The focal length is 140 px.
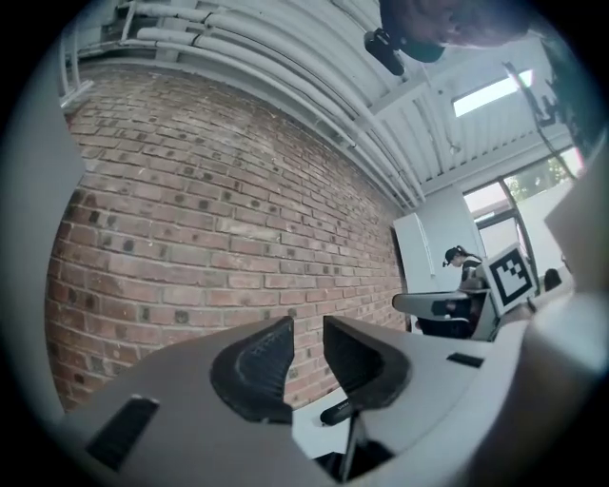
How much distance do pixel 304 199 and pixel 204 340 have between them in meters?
0.739

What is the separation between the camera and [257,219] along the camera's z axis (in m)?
0.532

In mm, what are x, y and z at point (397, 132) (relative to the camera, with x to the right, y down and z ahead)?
(1140, -1398, 1338)

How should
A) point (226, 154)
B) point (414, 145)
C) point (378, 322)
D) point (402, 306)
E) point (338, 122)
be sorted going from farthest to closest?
point (414, 145)
point (338, 122)
point (378, 322)
point (226, 154)
point (402, 306)

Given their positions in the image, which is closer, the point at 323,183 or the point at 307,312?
the point at 307,312

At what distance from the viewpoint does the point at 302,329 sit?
0.511 m

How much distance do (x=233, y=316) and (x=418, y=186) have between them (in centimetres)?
253.9

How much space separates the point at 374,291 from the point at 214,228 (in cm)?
99.7

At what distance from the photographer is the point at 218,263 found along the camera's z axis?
0.403m

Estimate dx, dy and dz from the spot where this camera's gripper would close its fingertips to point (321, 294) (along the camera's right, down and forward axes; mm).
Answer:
(60, 174, 511)

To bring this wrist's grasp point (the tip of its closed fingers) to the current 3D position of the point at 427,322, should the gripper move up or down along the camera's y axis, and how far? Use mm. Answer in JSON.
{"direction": "down", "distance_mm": 64}

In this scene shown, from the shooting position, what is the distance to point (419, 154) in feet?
5.222

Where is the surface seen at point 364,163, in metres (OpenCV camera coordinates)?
(0.745, -1.028, 1.596)

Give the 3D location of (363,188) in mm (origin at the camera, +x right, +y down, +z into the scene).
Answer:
(588, -563, 1342)

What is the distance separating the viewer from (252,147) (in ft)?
2.006

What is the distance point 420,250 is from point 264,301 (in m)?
1.471

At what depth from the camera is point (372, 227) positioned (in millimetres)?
1177

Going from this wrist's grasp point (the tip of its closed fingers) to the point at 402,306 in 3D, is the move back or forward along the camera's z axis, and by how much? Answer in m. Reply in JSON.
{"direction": "forward", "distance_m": 0.050}

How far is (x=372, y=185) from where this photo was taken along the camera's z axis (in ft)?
5.240

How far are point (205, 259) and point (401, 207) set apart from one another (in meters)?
3.021

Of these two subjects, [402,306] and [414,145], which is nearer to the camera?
[402,306]

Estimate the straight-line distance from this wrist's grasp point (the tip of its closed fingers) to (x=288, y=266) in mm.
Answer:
459

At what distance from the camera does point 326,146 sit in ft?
3.712

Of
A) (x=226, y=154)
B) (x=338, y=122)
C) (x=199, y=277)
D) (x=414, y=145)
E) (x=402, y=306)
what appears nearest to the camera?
(x=402, y=306)

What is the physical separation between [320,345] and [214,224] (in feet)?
2.063

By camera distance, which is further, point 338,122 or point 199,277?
point 338,122

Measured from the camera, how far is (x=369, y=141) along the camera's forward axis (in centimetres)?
113.8
